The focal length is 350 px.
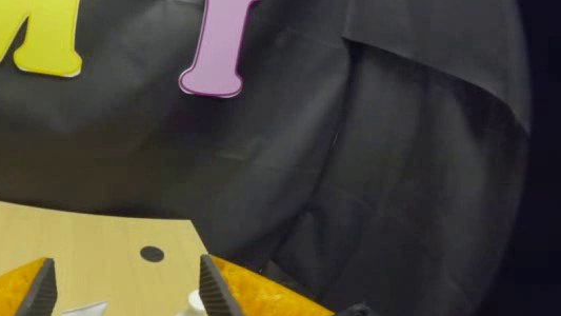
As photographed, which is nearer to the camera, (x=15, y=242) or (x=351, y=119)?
(x=15, y=242)

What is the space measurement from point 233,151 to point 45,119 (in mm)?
463

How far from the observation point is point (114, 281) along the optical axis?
57.3 centimetres

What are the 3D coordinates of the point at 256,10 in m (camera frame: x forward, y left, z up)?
(0.745, 0.030, 0.383)

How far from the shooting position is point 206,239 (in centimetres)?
96.2

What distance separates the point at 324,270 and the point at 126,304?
0.664 m

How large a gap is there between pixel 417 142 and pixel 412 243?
0.289m

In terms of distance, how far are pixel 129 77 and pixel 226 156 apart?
334 millimetres

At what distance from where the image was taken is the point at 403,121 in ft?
2.957

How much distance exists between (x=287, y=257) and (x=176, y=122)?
26.05 inches

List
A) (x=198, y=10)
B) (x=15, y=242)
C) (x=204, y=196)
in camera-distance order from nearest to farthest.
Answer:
1. (x=15, y=242)
2. (x=198, y=10)
3. (x=204, y=196)

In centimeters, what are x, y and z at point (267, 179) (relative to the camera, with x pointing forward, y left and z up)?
(96.6, 3.3, -6.5)

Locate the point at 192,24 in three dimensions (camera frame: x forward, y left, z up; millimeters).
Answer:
(679, 171, 325)

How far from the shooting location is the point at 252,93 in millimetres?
837

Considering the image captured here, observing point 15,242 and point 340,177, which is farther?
point 340,177

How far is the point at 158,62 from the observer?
671 mm

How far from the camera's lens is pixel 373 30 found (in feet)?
2.953

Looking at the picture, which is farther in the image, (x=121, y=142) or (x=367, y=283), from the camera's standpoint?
(x=367, y=283)

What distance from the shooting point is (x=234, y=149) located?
87.3cm

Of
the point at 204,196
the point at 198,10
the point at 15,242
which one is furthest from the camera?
the point at 204,196

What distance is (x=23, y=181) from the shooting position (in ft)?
2.064

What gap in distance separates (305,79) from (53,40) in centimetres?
63.5

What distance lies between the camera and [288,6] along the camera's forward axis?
2.626 ft
